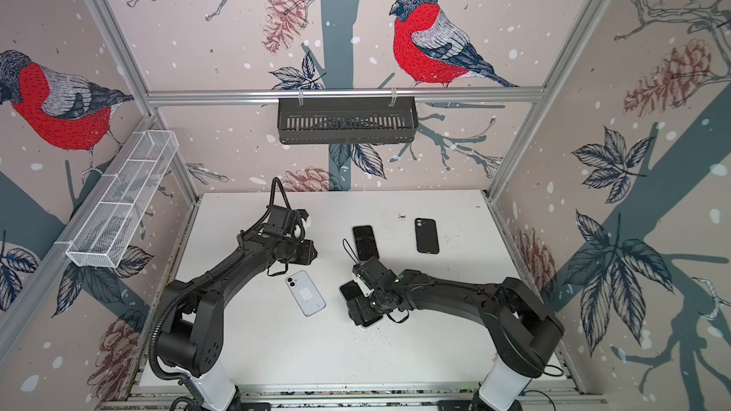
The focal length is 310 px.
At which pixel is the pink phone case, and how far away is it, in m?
(367, 248), 1.078 m
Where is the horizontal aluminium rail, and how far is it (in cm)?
(350, 94), 96.2 cm
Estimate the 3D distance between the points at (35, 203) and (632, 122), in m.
1.240
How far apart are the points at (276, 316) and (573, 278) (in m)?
0.836
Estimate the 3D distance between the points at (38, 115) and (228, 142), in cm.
52.3
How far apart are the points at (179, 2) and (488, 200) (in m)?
1.215
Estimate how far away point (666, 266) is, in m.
0.612
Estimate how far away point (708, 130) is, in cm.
53.1
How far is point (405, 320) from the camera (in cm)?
75.8
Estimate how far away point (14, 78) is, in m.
0.582
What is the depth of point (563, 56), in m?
0.851
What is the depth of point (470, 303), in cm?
52.1
